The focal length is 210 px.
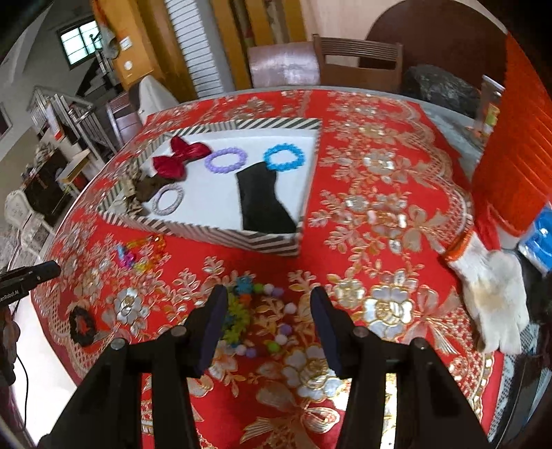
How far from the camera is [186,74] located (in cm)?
93.4

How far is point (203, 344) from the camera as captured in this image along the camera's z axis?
0.239 feet

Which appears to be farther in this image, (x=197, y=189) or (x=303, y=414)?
(x=197, y=189)

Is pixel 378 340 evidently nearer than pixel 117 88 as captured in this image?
Yes

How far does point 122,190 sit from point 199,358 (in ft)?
1.214

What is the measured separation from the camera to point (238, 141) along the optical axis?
34.7 cm

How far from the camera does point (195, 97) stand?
3.527 ft

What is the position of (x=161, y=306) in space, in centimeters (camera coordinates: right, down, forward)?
(-11.2, 7.5, 19.7)

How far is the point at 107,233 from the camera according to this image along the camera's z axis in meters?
0.287

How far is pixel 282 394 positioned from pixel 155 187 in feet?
1.064

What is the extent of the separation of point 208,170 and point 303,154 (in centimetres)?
14.8

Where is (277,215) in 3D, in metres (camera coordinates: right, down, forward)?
(0.010, -0.021, 0.203)

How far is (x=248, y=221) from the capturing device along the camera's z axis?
0.196 m

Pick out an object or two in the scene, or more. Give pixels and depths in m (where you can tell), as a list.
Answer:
- pale ring (168,199)
- purple ring (226,161)
- black cloth (266,200): 0.201 m
- striped box (221,233): 0.198 m
- red bow (179,157): 0.317 m
- blue ring (285,157)

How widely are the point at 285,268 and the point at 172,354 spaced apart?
147mm

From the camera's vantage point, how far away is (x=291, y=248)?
0.617 feet

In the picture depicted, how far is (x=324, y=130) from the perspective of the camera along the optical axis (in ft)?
1.092

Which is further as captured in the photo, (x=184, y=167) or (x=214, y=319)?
(x=184, y=167)
